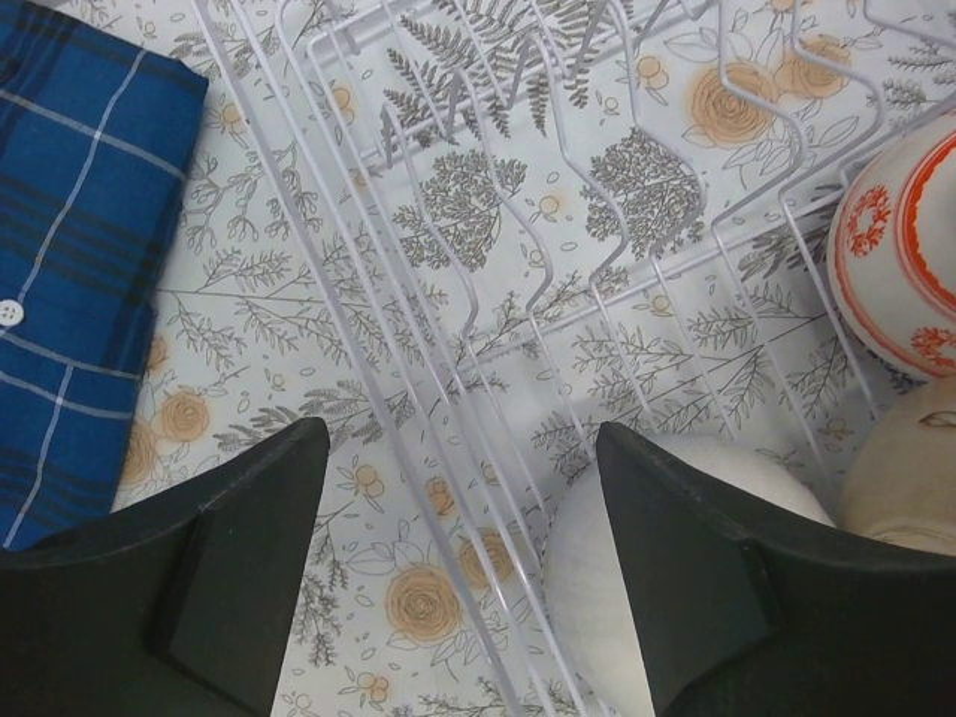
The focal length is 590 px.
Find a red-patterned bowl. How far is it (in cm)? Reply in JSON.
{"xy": [891, 250], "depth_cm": 20.9}
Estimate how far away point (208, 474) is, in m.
0.104
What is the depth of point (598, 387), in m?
0.286
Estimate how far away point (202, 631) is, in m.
0.082
